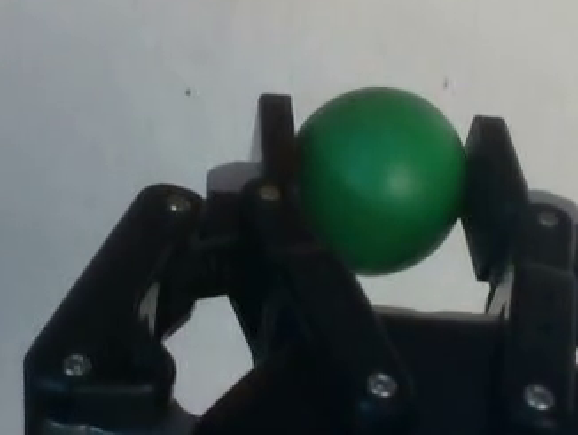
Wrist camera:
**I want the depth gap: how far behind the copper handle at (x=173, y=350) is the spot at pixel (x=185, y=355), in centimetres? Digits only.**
No copper handle in this image.

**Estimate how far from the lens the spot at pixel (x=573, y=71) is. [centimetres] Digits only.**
48.4

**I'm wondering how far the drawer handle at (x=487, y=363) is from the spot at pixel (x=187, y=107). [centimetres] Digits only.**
Not in view.

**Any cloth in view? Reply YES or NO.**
NO.

